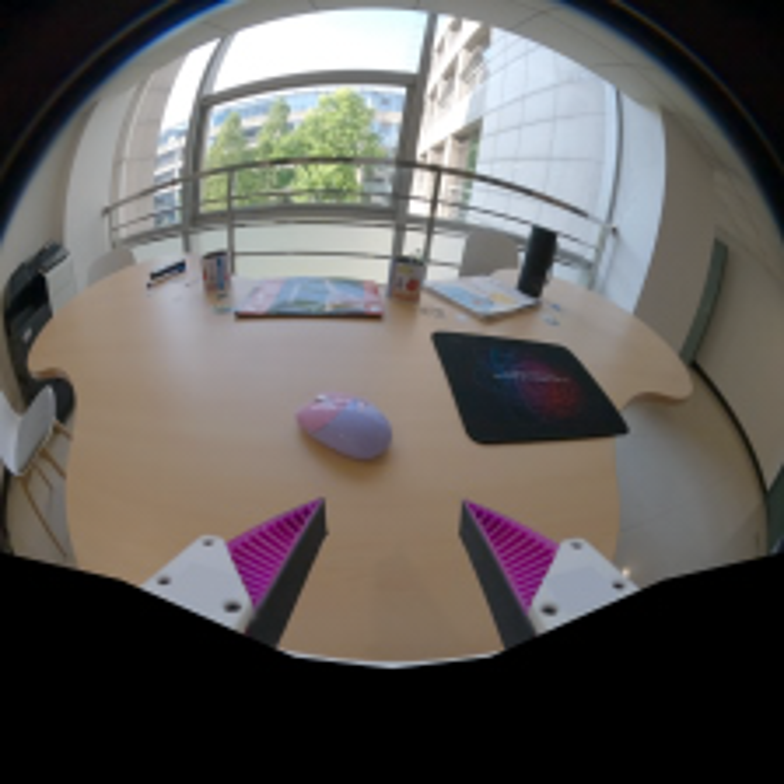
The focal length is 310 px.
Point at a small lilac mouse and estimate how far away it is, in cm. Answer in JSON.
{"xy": [348, 425], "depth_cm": 28.6}
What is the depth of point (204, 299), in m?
0.557
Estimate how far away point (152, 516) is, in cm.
19.8
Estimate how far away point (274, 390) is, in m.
0.359
